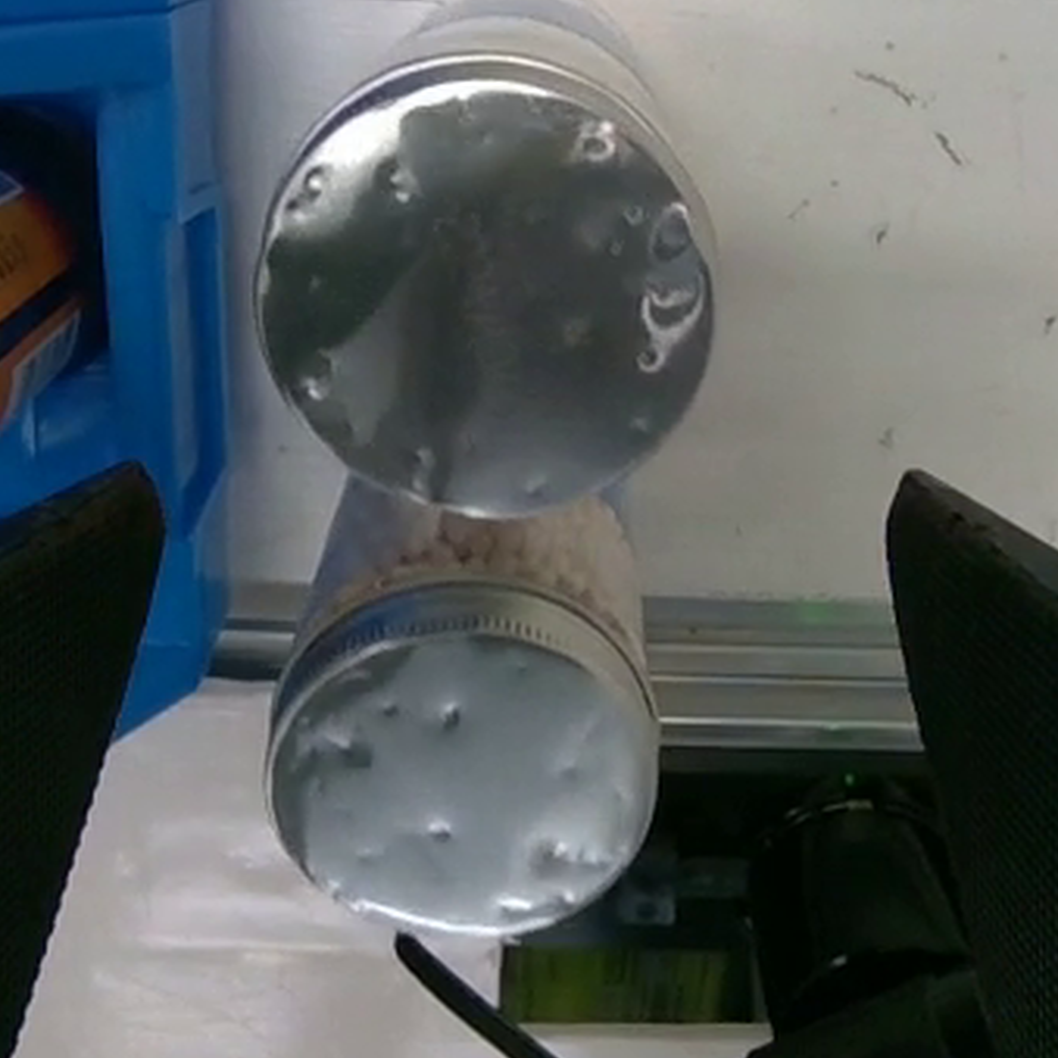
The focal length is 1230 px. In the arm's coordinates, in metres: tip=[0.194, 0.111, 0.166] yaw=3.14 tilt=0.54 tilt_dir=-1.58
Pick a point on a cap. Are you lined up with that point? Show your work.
Cap: pixel (485, 257)
Going straight down, the gripper lands at: (522, 467)
Offset right in the image ≈ -0.004 m
Offset up in the image ≈ 0.028 m
Image right, in the arm's axes = (cos(yaw), sin(yaw)) = (cos(3.14), sin(3.14)) = (-1.000, 0.002)
Image up, in the arm's axes = (-sin(yaw), cos(yaw)) = (-0.002, -1.000)
Move = offset right × image right + offset up × image up = -0.004 × (-1.000, 0.002) + 0.028 × (-0.002, -1.000) = (0.004, -0.028) m
New position = tip + move = (0.194, 0.111) + (0.004, -0.028) = (0.198, 0.083) m
Length of the move = √(0.004² + (-0.028)²) = 0.028 m
Lined up (within 0.02 m)? 0.028 ≥ 0.02, so no
